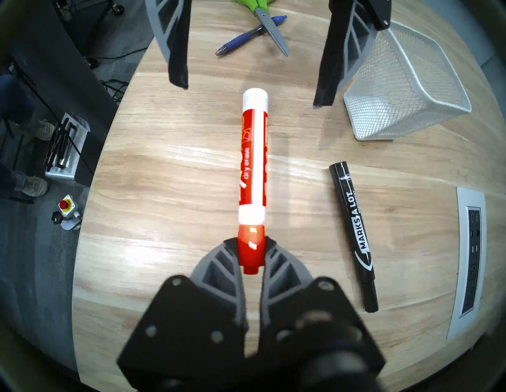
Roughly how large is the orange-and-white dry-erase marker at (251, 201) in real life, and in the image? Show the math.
Real size ~ 11.9 cm
Edges: (250, 274), (254, 88)
Apparent size = sqrt((254 - 250)**2 + (274 - 88)**2) = 186 px
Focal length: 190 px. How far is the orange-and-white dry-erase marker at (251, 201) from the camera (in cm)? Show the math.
Depth = focal length * real size / apparent size = 190 * 11.9 / 186 = 12.2 cm
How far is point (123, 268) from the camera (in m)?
0.17
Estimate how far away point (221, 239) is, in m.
0.19
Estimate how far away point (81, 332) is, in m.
0.15
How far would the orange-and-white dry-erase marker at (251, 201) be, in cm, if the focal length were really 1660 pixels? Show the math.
Depth = focal length * real size / apparent size = 1660 * 11.9 / 186 = 106.2 cm
